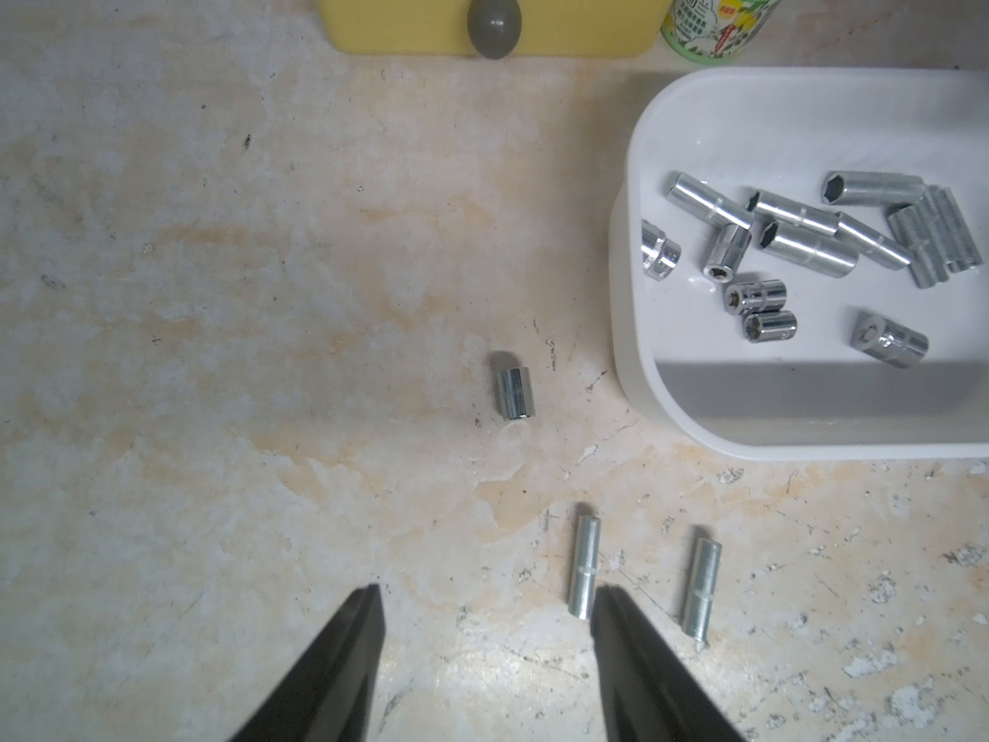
**Exchanging the slim socket seen at (776, 207) with the long socket seen at (582, 591), does the long socket seen at (582, 591) travel toward the image's right or left side?**
Right

**If the long socket seen at (582, 591) were turned to face the slim socket seen at (776, 207), would it be facing to the left or right in the photo?**
Right

**A curtain is lowered over the photo from its top edge. Which of the long socket seen at (582, 591) or the slim socket seen at (776, 207) gets covered first?**
The slim socket

**If the right half of the photo were blacked out, could you still see the short socket seen at (755, 297)?**
No

**Going from the bottom of the image toward the top, which do you get to later: the long socket seen at (582, 591) or the short socket seen at (755, 297)?**
The short socket

